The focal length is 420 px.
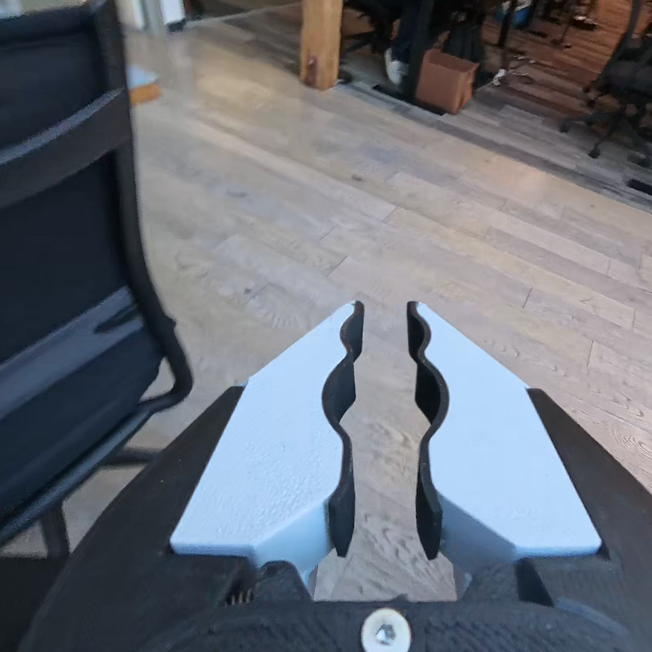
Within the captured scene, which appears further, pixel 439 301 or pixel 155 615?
pixel 439 301

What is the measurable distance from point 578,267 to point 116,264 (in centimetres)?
196.4

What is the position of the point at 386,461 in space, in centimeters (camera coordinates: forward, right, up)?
(119.3, 18.6, -39.7)

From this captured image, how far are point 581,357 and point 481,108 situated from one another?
2.447 metres

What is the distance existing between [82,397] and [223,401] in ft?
2.375

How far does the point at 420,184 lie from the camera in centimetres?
228.1

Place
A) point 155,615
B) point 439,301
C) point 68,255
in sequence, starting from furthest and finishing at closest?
point 439,301 > point 68,255 > point 155,615

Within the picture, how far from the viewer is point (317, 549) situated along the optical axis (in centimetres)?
7.2

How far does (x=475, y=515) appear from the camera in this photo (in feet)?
0.207

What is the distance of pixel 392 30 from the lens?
10.961 feet

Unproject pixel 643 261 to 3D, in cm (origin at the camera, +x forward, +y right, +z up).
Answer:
(195.6, 163.4, 32.8)

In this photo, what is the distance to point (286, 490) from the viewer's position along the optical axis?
72 mm

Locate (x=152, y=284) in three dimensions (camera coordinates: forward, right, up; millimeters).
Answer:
(708, -262, 60)

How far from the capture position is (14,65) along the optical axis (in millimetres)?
369

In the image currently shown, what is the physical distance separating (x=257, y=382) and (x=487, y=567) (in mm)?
60

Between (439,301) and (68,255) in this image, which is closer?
(68,255)

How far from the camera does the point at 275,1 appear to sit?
4408 millimetres

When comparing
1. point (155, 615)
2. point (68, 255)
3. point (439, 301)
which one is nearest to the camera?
point (155, 615)

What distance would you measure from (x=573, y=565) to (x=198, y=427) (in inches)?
2.74

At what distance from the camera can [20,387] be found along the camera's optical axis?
0.618m

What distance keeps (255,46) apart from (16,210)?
363.8cm

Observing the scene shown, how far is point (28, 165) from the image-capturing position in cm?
38.2
